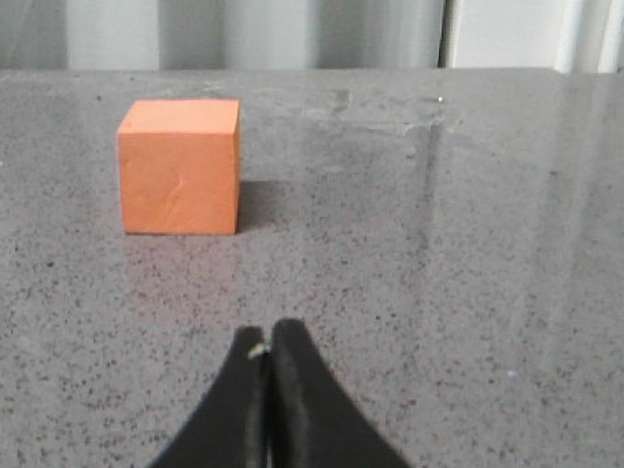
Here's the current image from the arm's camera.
Is it the spot at column 254, row 354 or the spot at column 302, row 109 that's farther from the camera?
My answer is the spot at column 302, row 109.

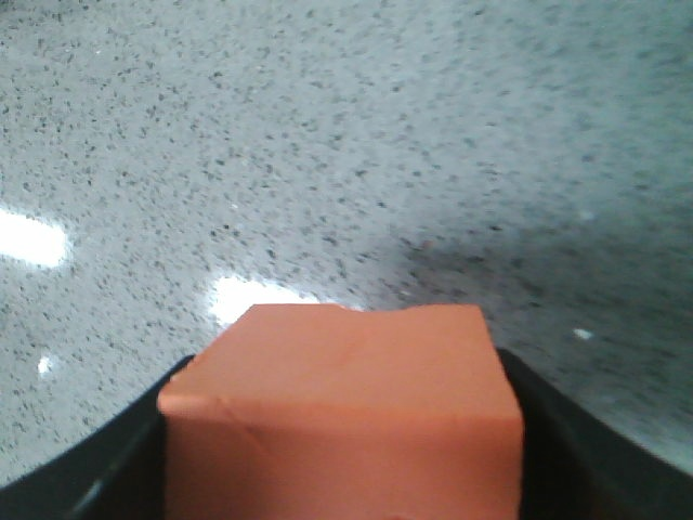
Is it the spot at column 457, row 502 or the spot at column 270, row 169 that's farther from the camera?
My answer is the spot at column 270, row 169.

